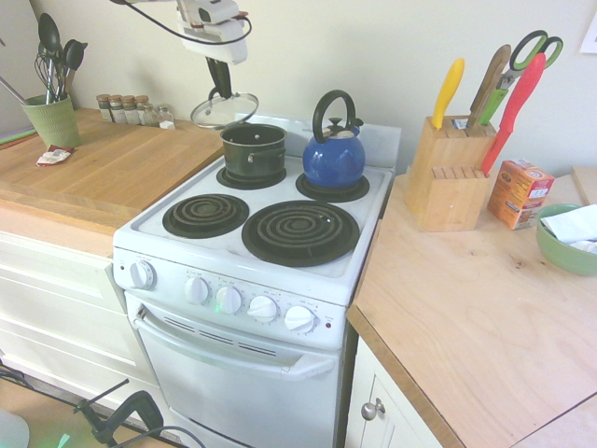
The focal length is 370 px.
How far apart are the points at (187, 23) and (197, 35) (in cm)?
3.1
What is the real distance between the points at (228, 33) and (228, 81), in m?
0.143
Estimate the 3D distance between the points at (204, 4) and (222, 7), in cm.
3.4
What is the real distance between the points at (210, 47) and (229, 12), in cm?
9.4
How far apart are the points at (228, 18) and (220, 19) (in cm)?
1.7
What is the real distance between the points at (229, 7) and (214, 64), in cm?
13.9
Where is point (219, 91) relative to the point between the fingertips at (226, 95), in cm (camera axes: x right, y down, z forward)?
-1.2, -0.6, -1.3
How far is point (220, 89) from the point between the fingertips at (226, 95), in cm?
2.4
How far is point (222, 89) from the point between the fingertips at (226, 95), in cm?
2.8
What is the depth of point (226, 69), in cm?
80.4
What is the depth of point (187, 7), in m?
0.691
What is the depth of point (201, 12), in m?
0.681
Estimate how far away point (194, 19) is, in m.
0.700
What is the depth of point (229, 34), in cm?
69.2
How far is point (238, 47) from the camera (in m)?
0.712
